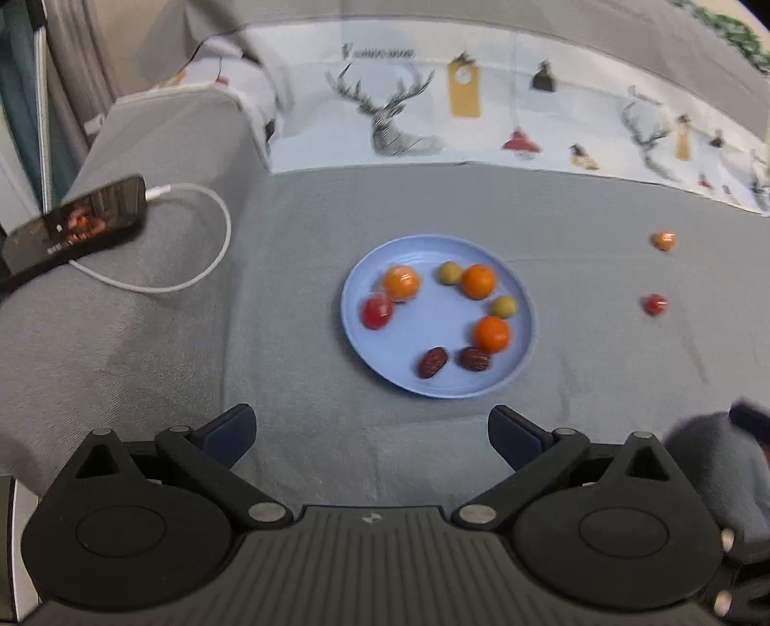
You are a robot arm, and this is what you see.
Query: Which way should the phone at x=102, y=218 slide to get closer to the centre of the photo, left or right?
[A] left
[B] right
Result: B
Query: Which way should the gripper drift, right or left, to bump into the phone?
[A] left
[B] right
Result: A
